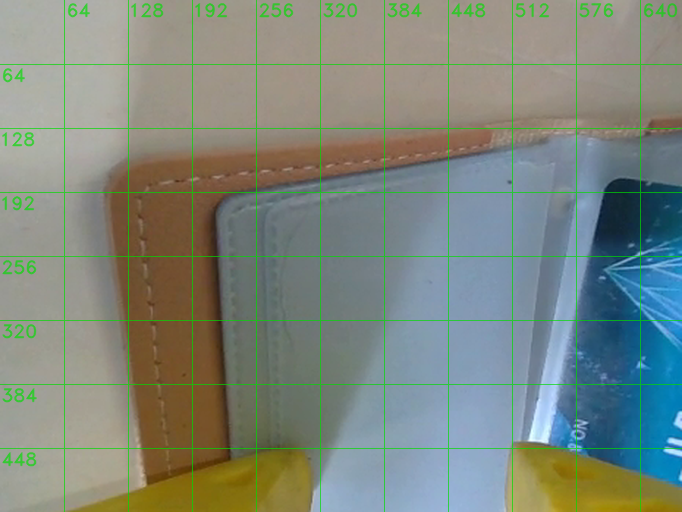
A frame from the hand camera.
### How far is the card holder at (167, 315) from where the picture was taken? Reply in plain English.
The range from the camera to the card holder at (167, 315) is 7.5 centimeters.

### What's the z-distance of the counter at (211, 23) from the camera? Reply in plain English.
The estimated depth of the counter at (211, 23) from the camera is 6.9 centimeters.

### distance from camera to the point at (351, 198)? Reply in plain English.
As far as I can tell, the point at (351, 198) is 8.2 centimeters from the camera.

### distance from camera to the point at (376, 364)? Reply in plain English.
The photo places the point at (376, 364) at a depth of 9.5 centimeters.

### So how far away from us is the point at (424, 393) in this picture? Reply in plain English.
The camera is separated from the point at (424, 393) by 10.5 centimeters.

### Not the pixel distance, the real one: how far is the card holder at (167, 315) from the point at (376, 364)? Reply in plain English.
The point at (376, 364) lies at a distance from the card holder at (167, 315) of about 3.6 centimeters.

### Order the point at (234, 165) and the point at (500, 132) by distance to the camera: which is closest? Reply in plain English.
Weighing the point at (234, 165) against the point at (500, 132) for camera distance, the nearer is the point at (234, 165).

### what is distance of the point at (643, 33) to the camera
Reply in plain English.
The range from the camera to the point at (643, 33) is 11.2 centimeters.

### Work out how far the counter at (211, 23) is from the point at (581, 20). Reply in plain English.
Measured point to point, the counter at (211, 23) and the point at (581, 20) are 6.9 centimeters apart.

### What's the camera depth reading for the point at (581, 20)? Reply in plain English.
The range from the camera to the point at (581, 20) is 10.1 centimeters.

